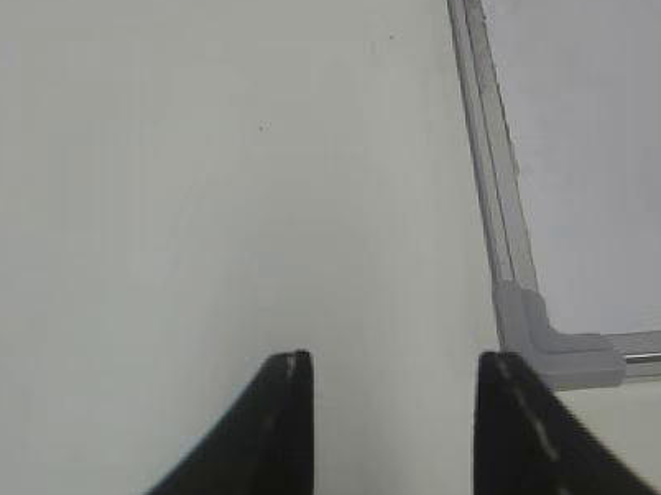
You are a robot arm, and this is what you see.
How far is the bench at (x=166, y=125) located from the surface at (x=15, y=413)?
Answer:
177 millimeters.
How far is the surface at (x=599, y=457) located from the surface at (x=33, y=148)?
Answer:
440 millimeters.
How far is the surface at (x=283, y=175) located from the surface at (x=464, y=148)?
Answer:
99 millimeters.
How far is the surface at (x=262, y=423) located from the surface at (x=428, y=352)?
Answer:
278 millimeters.
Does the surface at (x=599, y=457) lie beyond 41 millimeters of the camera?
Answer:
Yes.
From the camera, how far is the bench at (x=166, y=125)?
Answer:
470 millimeters.
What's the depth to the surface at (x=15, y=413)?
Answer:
379 millimeters.
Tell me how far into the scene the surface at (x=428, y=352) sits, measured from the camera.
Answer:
368 millimeters.
